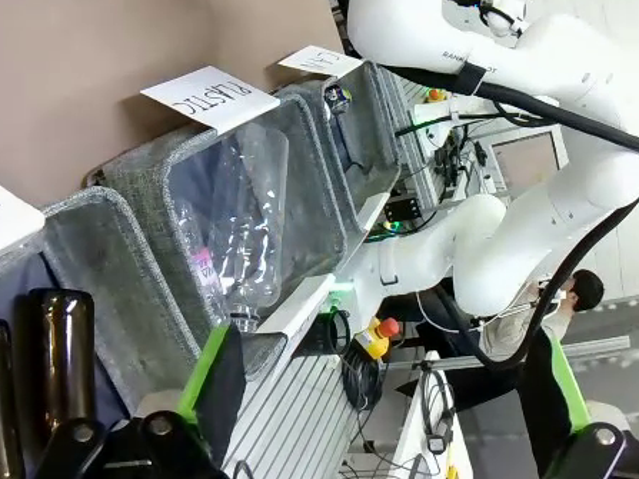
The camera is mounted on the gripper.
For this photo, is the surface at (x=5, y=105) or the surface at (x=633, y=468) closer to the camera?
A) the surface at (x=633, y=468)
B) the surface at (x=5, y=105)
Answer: A
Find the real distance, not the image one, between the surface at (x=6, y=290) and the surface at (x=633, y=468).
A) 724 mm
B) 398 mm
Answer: B
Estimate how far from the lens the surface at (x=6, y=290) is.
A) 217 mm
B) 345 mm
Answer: B
